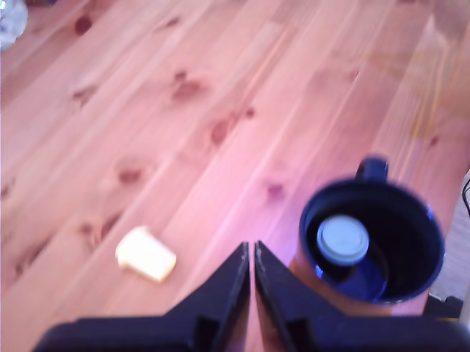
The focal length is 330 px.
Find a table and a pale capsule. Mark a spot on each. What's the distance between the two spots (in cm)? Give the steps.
Table: at (221, 88), depth ≈ 39.5 cm
Pale capsule: at (342, 239), depth ≈ 24.1 cm
Difference in the image plane ≈ 18.0 cm
Depth difference = 39.5 − 24.1 = 15.4 cm
Distance = √(difference in the image plane² + depth difference²) = √(18.0² + 15.4²) = 23.7 cm
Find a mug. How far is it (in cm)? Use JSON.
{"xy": [422, 219], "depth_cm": 20.7}
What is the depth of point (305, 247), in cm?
19.7
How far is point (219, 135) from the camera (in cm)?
36.2
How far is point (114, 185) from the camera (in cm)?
34.5
